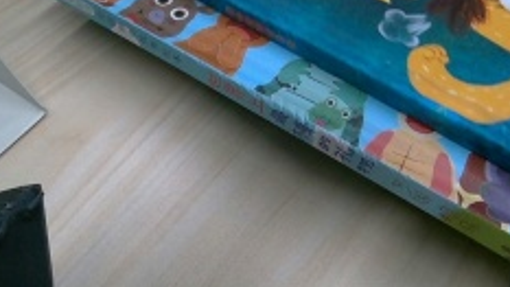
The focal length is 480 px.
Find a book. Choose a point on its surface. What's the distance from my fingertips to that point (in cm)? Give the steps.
Where the fingertips would meet: pixel (279, 200), depth ≈ 11.4 cm
Book: pixel (373, 139), depth ≈ 13.7 cm
Forward = object depth - fingertip depth = 13.7 - 11.4 = 2.3 cm
Right of the fingertips ≈ 2.9 cm
Down from the fingertips ≈ -1.6 cm
Distance = √(forward² + right² + down²) = √(2.3² + 2.9² + (-1.6)²) = 4.0 cm
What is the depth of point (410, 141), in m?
0.136
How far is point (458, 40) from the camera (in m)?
0.147
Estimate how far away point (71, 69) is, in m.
0.195
